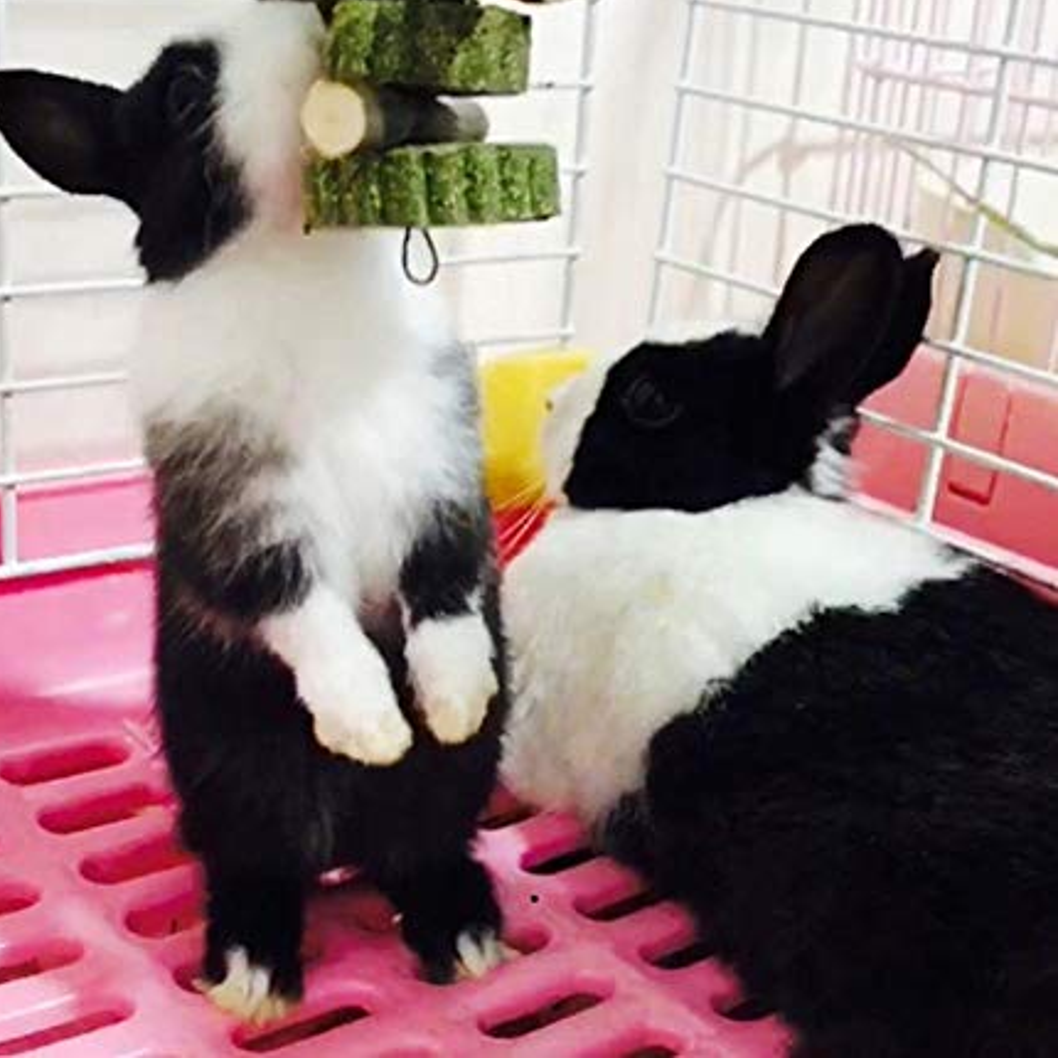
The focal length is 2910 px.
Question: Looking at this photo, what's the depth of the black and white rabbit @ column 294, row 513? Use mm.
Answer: 665 millimetres

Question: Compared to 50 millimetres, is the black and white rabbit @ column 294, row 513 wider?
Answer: Yes

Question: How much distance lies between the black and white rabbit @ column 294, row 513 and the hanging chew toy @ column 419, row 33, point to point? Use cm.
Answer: 11.3 centimetres

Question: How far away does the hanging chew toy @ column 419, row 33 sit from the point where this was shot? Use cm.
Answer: 63.7 centimetres

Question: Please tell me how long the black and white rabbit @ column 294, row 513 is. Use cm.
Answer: 22.4 centimetres

